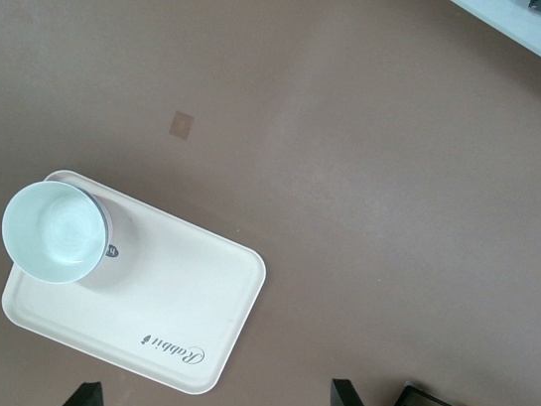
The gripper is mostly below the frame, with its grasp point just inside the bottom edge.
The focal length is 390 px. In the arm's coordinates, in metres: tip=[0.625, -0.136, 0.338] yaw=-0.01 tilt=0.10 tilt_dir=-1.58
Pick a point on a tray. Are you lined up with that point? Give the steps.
Tray: at (162, 310)
Going straight down, the gripper lands at: (235, 241)
Error right in the image ≈ -0.100 m
Error up in the image ≈ -0.091 m
Image right, in the arm's axes = (cos(yaw), sin(yaw)) = (cos(-0.01), sin(-0.01)) = (1.000, -0.010)
Image up, in the arm's axes = (-sin(yaw), cos(yaw)) = (0.010, 1.000)
Move = error right × image right + error up × image up = -0.100 × (1.000, -0.010) + (-0.091) × (0.010, 1.000) = (-0.101, -0.090) m
New position = tip + move = (0.625, -0.136) + (-0.101, -0.090) = (0.524, -0.226) m
Distance to move = √((-0.101)² + (-0.090)²) = 0.135 m
Lined up (within 0.02 m)? 0.135 ≥ 0.02, so no
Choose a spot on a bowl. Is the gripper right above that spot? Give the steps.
Bowl: at (56, 225)
Going straight down, the gripper lands at: (235, 241)
Error right in the image ≈ -0.221 m
Error up in the image ≈ 0.029 m
Image right, in the arm's axes = (cos(yaw), sin(yaw)) = (cos(-0.01), sin(-0.01)) = (1.000, -0.010)
Image up, in the arm's axes = (-sin(yaw), cos(yaw)) = (0.010, 1.000)
Move = error right × image right + error up × image up = -0.221 × (1.000, -0.010) + 0.029 × (0.010, 1.000) = (-0.221, 0.031) m
New position = tip + move = (0.625, -0.136) + (-0.221, 0.031) = (0.404, -0.105) m
Distance to move = √((-0.221)² + 0.031²) = 0.223 m
Lined up (within 0.02 m)? 0.223 ≥ 0.02, so no
